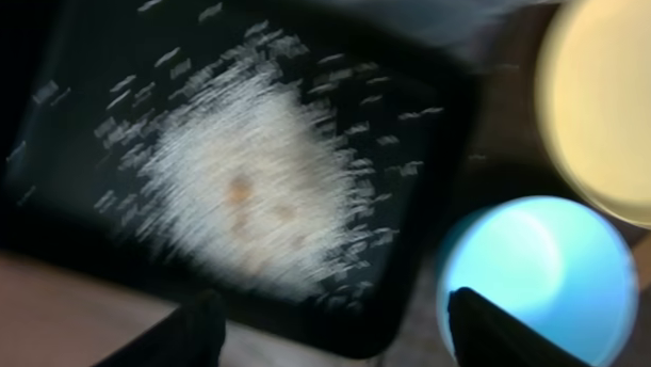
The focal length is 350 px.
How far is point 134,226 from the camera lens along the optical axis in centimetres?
22.7

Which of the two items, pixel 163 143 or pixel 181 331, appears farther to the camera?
pixel 163 143

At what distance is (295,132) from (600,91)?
0.217 metres

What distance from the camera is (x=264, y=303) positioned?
0.749ft

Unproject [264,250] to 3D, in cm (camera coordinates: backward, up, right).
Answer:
(-23.0, -4.4, -4.0)

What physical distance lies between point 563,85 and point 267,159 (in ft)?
0.686

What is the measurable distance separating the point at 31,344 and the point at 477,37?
1.189ft

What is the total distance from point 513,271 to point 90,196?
0.950 ft

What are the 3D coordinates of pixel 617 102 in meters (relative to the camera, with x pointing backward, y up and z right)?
(-0.239, 0.057, 0.208)

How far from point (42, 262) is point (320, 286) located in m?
0.160

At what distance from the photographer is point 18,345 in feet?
0.755

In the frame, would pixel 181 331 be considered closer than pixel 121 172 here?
Yes

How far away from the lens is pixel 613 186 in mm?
243

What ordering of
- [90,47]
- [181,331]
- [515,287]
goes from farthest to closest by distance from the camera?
[515,287], [90,47], [181,331]

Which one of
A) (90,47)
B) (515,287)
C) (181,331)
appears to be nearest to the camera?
(181,331)

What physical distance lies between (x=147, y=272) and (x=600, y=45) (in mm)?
340

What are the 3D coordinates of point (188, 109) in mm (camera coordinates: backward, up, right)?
(-224, 48, -88)

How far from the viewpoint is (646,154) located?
243 millimetres

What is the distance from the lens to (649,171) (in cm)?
24.3

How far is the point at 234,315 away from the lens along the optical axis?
0.204m

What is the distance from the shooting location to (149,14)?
0.220 meters

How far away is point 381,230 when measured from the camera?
238 millimetres
